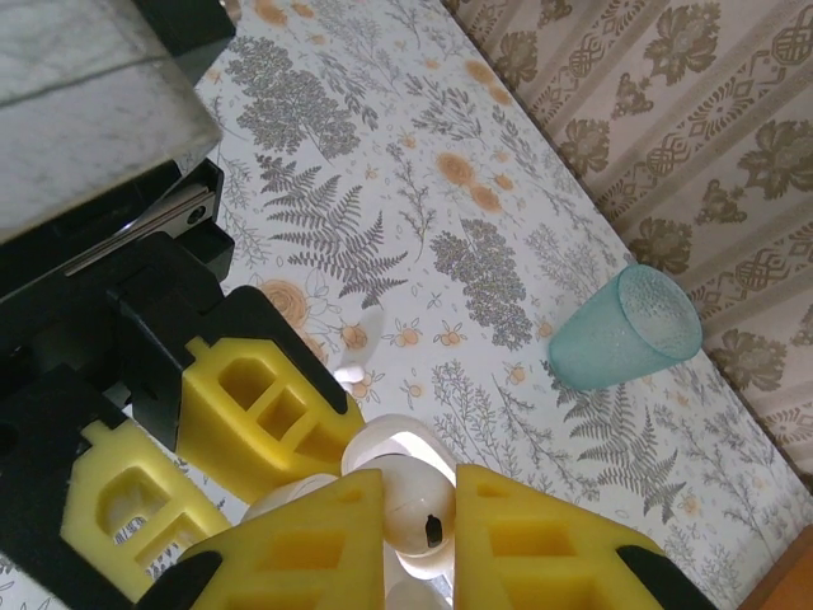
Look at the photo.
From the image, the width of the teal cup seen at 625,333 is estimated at 7 cm.
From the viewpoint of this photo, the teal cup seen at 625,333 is 33 cm away.
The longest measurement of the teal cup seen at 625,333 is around 11 cm.
